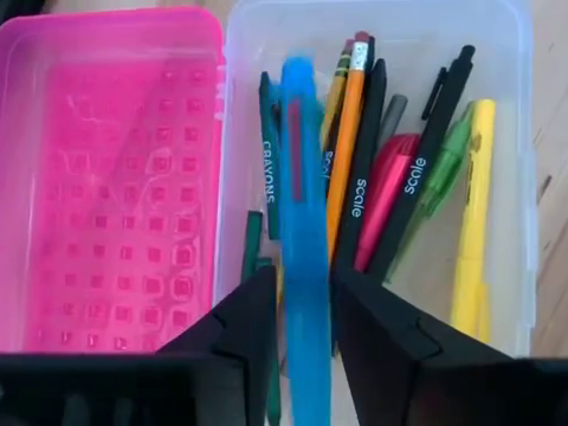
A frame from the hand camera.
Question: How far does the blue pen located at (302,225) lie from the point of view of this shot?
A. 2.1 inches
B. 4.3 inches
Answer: B

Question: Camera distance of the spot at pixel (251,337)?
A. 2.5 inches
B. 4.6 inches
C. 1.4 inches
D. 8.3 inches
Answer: A

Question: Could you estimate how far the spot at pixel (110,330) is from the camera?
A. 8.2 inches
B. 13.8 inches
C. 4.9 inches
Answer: A

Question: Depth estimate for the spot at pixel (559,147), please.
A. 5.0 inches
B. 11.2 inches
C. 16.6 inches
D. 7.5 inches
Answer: D

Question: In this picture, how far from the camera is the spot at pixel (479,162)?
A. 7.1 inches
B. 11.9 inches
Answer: A

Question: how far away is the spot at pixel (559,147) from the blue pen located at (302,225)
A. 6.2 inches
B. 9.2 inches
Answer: A

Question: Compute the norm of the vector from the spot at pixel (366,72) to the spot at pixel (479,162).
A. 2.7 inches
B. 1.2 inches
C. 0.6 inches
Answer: A

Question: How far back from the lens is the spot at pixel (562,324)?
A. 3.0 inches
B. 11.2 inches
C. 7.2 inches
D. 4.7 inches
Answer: C

